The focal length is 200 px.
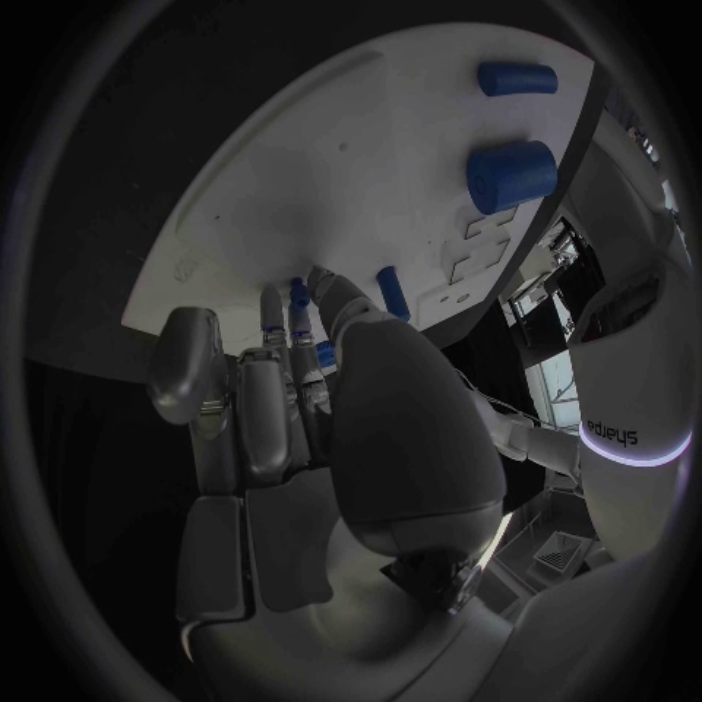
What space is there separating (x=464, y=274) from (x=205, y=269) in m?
0.228

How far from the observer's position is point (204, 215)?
0.064 metres

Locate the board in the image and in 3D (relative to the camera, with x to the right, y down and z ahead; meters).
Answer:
(293,163), at (-0.021, -0.059, 0.063)

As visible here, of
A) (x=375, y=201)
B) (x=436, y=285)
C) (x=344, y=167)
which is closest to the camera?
(x=344, y=167)

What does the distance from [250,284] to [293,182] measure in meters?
0.066

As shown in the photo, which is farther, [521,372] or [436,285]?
[521,372]

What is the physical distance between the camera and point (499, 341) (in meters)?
1.188

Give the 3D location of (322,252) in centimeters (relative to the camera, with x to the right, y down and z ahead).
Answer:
(-1.4, -4.8, 11.4)

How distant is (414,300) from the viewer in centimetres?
24.4

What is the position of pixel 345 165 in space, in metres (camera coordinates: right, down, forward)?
(0.000, -0.064, 0.071)

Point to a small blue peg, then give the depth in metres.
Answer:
(325, 353), 0.276 metres

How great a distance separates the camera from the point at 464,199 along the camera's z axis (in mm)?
118

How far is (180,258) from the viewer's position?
0.087m

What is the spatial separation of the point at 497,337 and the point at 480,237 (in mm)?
1457

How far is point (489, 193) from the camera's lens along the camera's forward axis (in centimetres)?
8.4

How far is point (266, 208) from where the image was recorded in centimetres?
7.7

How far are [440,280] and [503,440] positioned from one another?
0.527 meters

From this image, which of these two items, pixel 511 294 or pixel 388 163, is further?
pixel 511 294

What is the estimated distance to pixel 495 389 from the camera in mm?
1176
